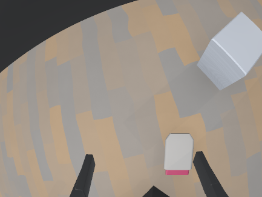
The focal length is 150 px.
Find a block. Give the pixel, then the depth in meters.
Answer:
[233, 51], 0.090 meters

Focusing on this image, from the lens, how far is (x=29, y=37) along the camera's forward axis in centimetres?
115.2

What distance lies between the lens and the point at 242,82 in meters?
0.138

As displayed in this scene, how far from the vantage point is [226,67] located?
0.341 ft

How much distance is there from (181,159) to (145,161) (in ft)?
0.129

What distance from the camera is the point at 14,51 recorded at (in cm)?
118.1

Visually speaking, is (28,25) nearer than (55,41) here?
No

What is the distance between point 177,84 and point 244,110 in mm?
86

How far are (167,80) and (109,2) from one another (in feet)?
3.757

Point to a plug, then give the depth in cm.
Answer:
(178, 154), 13.3 cm

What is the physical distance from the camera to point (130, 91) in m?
0.163

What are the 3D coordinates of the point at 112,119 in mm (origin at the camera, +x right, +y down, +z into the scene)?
(-21, 23, 163)

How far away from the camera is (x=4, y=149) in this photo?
19.7 cm

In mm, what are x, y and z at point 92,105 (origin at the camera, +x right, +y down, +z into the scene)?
(-45, 8, 170)

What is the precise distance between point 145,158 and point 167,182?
38 millimetres

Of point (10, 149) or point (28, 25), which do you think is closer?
point (10, 149)

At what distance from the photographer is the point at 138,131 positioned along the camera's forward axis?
155 millimetres

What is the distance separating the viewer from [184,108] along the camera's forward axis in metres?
0.149

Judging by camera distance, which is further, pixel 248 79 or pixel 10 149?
pixel 10 149
